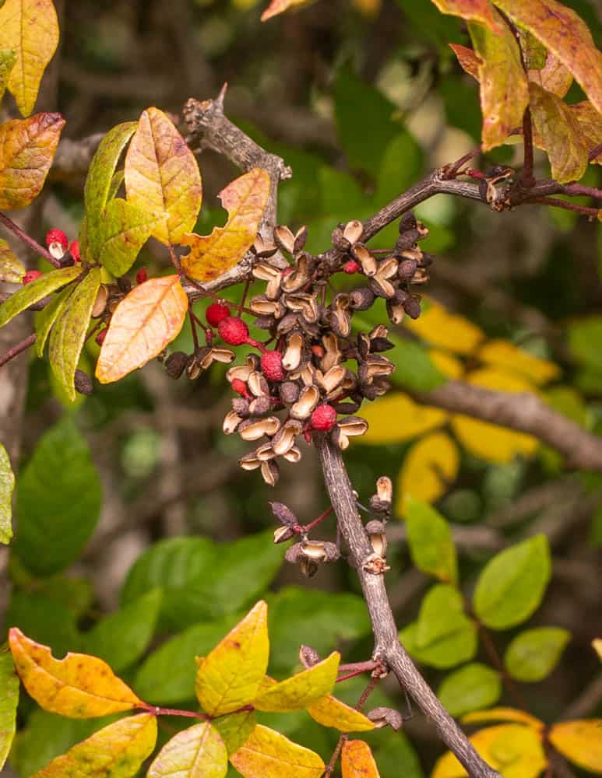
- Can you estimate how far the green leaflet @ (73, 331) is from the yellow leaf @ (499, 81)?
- 14.7 centimeters.
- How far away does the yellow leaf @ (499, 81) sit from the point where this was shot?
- 40.1 centimeters.
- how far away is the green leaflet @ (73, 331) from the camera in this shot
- 41.7 centimeters.
